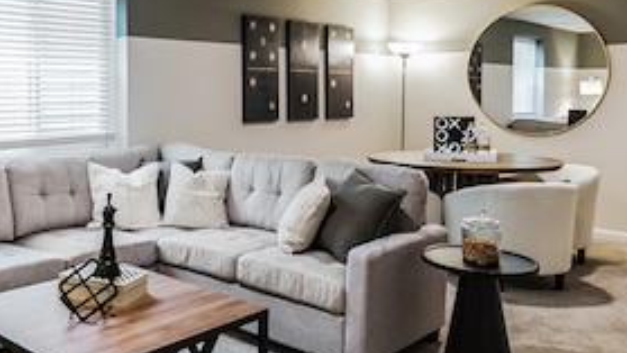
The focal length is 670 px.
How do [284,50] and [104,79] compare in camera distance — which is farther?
[284,50]

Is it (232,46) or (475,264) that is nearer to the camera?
(475,264)

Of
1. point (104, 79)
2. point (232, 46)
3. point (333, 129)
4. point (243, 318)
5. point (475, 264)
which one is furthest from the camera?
point (333, 129)

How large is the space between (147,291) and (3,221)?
1.33 metres

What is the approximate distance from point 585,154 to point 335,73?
227 centimetres

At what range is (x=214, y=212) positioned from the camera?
402 centimetres

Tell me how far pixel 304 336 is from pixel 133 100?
2346 millimetres

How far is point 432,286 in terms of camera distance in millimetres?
3547

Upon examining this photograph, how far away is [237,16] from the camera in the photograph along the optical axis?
18.1 feet

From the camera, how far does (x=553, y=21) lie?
256 inches

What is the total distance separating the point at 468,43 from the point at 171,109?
10.8ft

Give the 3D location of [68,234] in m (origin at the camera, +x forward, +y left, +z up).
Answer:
(3.65, 1.40, -0.34)

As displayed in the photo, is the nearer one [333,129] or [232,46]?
[232,46]

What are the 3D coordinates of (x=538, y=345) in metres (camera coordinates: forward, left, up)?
(3.72, -1.09, -0.84)

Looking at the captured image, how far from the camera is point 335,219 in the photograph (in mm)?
3424

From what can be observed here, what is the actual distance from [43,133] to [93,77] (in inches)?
22.7

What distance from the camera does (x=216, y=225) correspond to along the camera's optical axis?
13.1 ft

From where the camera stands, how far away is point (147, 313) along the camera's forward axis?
8.07 ft

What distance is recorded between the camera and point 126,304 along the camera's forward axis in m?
2.48

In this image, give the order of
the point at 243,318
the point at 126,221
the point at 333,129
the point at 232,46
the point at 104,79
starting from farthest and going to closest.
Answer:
the point at 333,129
the point at 232,46
the point at 104,79
the point at 126,221
the point at 243,318

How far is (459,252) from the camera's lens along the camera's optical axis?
322 cm

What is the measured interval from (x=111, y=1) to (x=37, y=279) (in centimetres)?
234

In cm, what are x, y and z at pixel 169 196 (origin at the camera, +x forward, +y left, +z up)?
(406, 89, -13)
